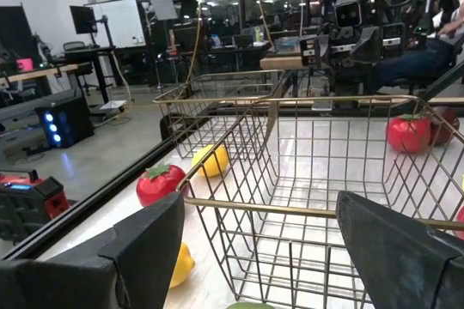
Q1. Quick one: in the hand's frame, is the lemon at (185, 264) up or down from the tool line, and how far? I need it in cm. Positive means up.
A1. -12.8

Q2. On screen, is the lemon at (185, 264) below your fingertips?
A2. yes

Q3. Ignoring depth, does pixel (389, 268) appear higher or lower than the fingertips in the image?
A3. lower

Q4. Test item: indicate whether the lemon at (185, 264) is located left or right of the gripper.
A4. left

